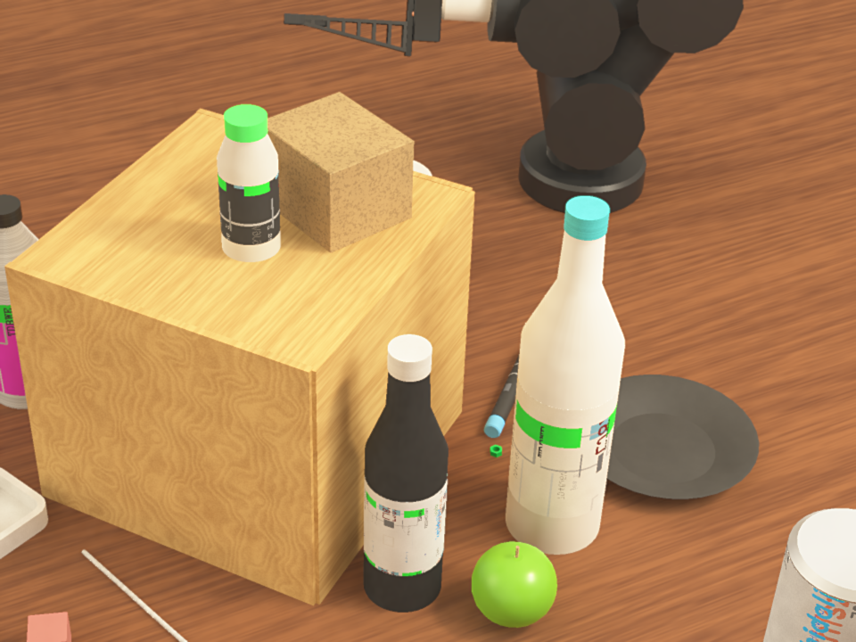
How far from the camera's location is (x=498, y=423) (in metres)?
1.333

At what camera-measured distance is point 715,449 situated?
1328 mm

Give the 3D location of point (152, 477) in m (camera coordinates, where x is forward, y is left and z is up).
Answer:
(1.185, 0.209, -0.118)

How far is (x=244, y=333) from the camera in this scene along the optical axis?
107.4 centimetres

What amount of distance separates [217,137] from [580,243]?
35.3 cm

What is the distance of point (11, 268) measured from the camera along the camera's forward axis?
1.124m

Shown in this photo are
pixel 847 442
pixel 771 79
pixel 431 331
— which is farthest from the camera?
pixel 771 79

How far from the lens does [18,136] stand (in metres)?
1.699

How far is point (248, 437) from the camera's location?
110.8 cm

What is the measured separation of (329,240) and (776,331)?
0.518m

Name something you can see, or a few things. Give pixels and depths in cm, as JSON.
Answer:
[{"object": "plate", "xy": [679, 439], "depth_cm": 133.8}]

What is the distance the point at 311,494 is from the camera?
3.646ft

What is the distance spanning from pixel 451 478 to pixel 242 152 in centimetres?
35.6

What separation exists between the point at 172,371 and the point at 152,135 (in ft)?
2.172

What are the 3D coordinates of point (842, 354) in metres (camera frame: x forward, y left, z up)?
(1.444, -0.382, -0.031)

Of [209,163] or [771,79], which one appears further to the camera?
[771,79]

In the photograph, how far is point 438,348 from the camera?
125.6cm

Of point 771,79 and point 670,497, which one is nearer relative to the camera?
point 670,497
